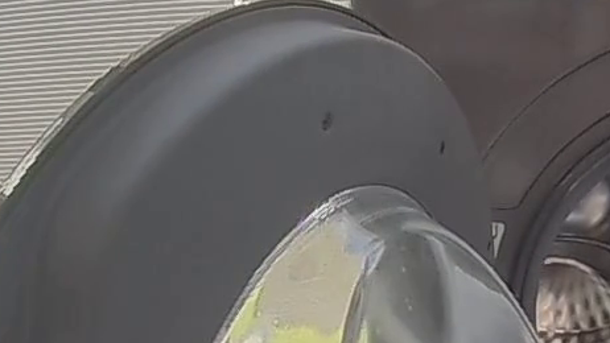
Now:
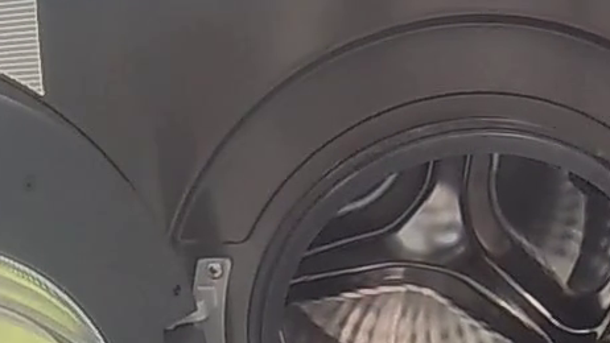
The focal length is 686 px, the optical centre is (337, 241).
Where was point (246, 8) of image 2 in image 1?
[543, 11]
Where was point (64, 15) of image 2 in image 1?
[379, 7]
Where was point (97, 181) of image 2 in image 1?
[466, 149]
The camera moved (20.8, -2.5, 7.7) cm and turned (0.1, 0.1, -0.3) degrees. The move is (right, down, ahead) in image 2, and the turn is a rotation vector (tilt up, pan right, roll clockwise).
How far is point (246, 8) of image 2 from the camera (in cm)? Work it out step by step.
Same point in image 1: (543, 11)
Lens distortion: too large to triangulate
Depth by eye ≈ 41.0 cm
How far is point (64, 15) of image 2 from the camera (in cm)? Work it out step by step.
Same point in image 1: (379, 7)
Lens distortion: too large to triangulate
Depth by eye ≈ 41.5 cm
